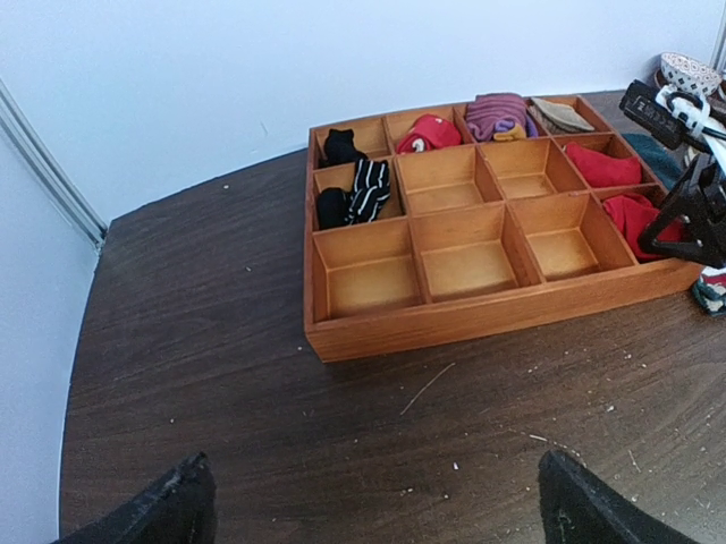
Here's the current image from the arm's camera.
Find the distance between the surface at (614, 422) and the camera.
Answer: 22.3 cm
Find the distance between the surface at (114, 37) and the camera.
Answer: 30.8 cm
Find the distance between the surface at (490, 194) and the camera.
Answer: 34.2 cm
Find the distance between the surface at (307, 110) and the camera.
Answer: 46.5 cm
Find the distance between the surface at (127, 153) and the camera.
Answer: 42.9 cm
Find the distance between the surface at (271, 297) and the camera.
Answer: 34.1 cm
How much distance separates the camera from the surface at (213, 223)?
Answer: 42.2 cm
